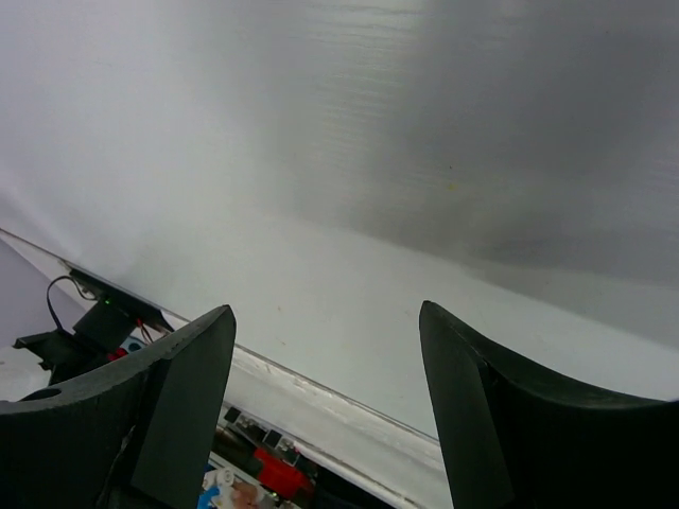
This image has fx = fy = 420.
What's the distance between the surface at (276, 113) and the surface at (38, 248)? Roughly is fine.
Around 25in
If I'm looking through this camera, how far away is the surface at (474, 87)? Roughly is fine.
Around 4in
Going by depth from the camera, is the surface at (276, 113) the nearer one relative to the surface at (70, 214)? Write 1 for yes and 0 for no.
1
